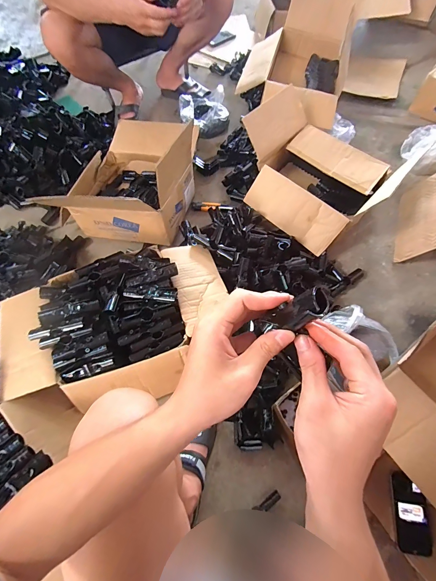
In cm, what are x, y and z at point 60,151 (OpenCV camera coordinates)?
(-53.9, -47.5, 96.1)

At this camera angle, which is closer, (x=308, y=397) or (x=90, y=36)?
(x=308, y=397)

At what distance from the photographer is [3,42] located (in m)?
1.534

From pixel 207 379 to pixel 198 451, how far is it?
1.645 feet

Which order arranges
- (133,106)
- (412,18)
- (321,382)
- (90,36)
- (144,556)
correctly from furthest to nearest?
(412,18), (133,106), (90,36), (144,556), (321,382)

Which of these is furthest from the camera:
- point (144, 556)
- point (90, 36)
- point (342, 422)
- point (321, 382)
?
point (90, 36)

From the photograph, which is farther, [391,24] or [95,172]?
[391,24]

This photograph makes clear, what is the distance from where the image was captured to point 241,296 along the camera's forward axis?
25.7cm

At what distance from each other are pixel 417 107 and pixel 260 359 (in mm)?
1514

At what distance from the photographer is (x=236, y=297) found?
257 mm

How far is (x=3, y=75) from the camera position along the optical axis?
116.2 cm

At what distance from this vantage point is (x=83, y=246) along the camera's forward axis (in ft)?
3.140

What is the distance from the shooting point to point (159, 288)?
69.5 centimetres

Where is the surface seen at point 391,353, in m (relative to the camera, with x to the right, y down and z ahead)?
(0.445, 0.163, 0.734)

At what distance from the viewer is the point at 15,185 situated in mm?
973

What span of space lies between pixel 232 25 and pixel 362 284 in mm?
1685

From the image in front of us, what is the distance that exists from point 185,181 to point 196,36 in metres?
0.662

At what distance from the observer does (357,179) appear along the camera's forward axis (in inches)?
35.84

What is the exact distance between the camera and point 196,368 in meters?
0.249

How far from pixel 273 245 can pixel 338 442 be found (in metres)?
0.644

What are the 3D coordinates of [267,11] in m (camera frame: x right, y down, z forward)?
(0.257, -1.458, 1.474)

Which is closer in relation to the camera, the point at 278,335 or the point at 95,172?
the point at 278,335

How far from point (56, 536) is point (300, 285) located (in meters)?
0.669
